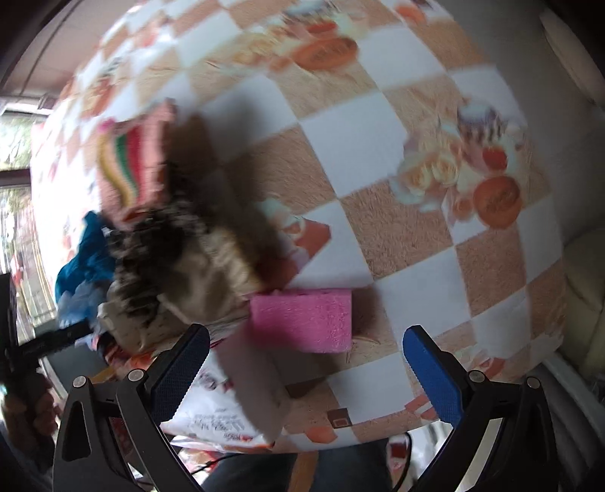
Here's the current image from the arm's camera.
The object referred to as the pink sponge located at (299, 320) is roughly 0.068 meters long.
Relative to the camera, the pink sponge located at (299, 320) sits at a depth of 0.151 meters.
